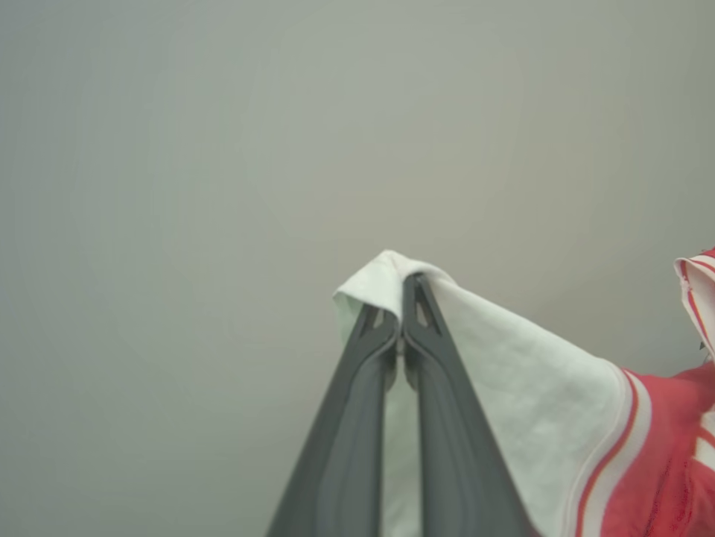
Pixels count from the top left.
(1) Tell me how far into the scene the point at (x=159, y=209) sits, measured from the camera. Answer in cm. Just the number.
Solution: 35.0
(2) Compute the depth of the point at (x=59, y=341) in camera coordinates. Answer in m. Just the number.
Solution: 0.360
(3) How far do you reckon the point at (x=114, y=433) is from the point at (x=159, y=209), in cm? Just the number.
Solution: 24.6
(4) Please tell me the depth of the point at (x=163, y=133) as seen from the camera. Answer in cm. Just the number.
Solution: 33.2
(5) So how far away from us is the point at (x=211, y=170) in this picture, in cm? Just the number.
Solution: 35.0
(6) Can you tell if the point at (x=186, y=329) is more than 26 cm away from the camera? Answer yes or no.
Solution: yes
